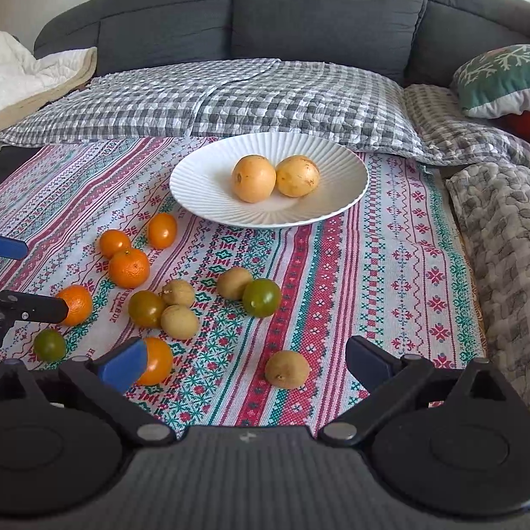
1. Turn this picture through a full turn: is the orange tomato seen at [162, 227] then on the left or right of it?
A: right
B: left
B
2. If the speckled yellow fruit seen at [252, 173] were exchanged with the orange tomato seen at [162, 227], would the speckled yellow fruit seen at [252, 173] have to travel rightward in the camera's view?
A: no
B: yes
A
